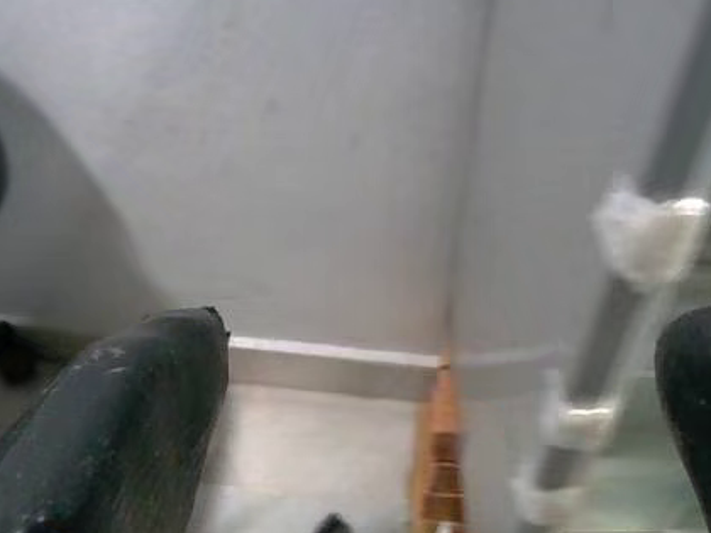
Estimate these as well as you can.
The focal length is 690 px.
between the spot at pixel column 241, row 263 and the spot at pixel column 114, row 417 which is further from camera The spot at pixel column 241, row 263
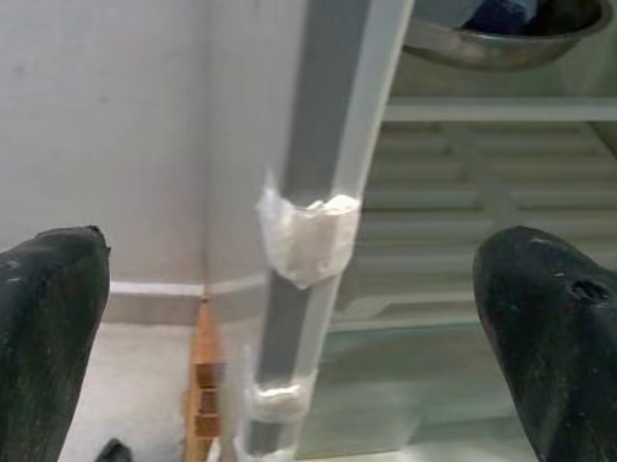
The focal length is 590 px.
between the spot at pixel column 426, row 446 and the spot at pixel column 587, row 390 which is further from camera The spot at pixel column 426, row 446
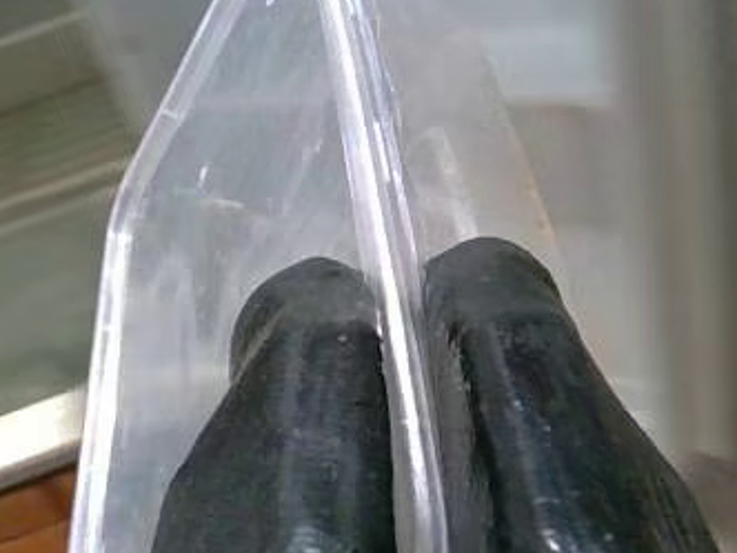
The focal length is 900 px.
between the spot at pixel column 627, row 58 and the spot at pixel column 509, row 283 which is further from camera The spot at pixel column 627, row 58
